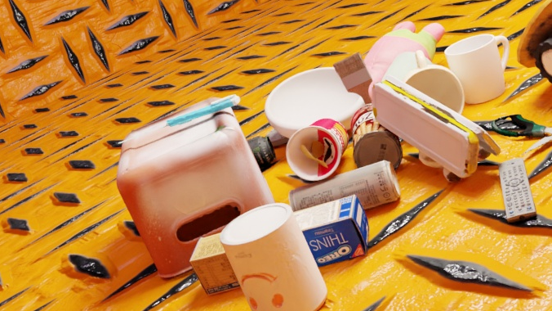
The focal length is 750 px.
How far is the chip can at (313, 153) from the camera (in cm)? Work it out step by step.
Edge pixels: (317, 120), (316, 181)
Actual span across the line of sight ≈ 8.6 cm
Apparent span = sqrt((317 - 316)^2 + (181 - 120)^2) = 61 px
Depth = focal length * actual span / apparent span = 750 * 8.6 / 61 = 105.7 cm
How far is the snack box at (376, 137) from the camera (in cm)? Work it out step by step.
Edge pixels: (368, 104), (368, 165)
Actual span across the line of sight ≈ 8.8 cm
Apparent span = 165 - 104 = 61 px
Depth = focal length * actual span / apparent span = 750 * 8.8 / 61 = 108.2 cm
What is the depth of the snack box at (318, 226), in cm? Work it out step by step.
Edge pixels: (193, 270), (367, 221)
Actual span across the line of sight ≈ 21.3 cm
Apparent span = sqrt((367 - 193)^2 + (270 - 221)^2) = 181 px
Depth = focal length * actual span / apparent span = 750 * 21.3 / 181 = 88.3 cm
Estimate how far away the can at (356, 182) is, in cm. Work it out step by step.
Edge pixels: (292, 209), (396, 177)
Actual span across the line of sight ≈ 13.8 cm
Apparent span = sqrt((396 - 292)^2 + (209 - 177)^2) = 109 px
Depth = focal length * actual span / apparent span = 750 * 13.8 / 109 = 95.0 cm
